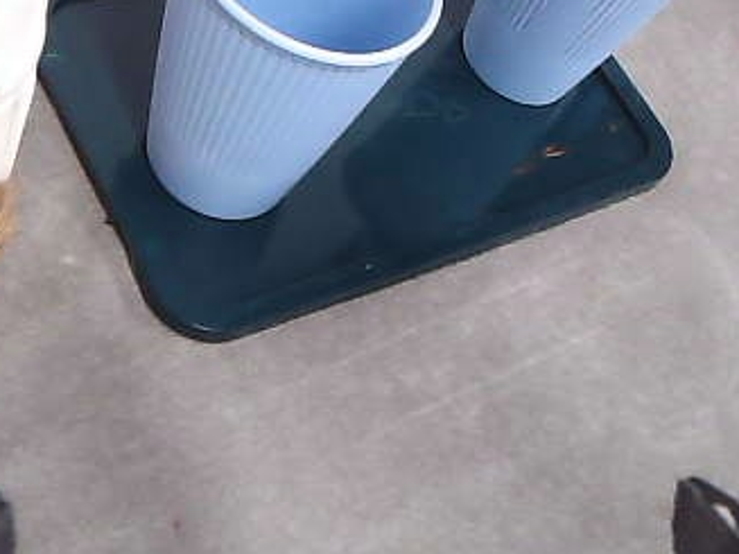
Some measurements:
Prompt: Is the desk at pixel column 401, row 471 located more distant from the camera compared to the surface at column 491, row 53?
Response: No

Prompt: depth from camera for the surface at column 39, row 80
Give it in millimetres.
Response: Close to 379 millimetres.

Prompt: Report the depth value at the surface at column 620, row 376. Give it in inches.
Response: About 16.4 inches from the camera.

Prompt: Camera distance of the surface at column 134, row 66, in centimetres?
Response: About 39.1 centimetres.

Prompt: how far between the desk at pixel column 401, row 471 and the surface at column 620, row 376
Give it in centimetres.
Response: 11.0 centimetres

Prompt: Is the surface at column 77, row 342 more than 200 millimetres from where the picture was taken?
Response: Yes

